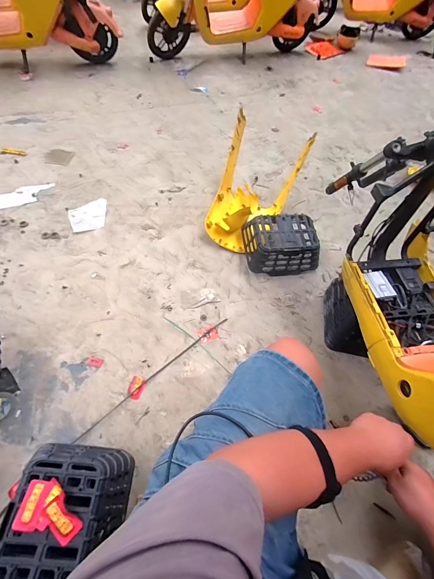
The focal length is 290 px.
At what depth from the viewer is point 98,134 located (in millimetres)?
1753

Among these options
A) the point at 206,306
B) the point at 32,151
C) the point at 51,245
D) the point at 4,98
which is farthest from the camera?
the point at 4,98

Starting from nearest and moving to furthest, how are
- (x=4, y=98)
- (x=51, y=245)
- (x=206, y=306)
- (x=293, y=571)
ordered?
1. (x=293, y=571)
2. (x=206, y=306)
3. (x=51, y=245)
4. (x=4, y=98)

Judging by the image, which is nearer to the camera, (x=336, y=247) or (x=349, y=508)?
(x=349, y=508)

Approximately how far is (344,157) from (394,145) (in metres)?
1.170

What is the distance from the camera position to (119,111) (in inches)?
75.64

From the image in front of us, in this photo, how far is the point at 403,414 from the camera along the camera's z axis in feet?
2.294

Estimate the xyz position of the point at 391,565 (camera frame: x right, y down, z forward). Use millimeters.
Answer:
(435, 688, 717)

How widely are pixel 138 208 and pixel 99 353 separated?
759 mm

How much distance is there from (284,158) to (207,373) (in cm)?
136.0

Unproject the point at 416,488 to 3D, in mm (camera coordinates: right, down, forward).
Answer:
(324, 323, 467)

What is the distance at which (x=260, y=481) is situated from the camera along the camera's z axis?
0.333m

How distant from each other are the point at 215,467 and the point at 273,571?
18.8 centimetres

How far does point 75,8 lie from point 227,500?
2932 millimetres

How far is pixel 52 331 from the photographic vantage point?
41.20 inches

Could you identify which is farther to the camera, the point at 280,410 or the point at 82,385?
the point at 82,385

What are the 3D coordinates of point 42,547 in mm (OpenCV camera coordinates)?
(-362, 536, 596)

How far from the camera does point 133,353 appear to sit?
3.327 ft

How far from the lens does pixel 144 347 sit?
1.028m

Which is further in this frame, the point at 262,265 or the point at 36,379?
the point at 262,265

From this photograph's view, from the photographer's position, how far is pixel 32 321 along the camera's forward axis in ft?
3.497

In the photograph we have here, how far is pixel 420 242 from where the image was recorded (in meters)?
0.935

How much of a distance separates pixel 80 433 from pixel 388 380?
2.906 ft
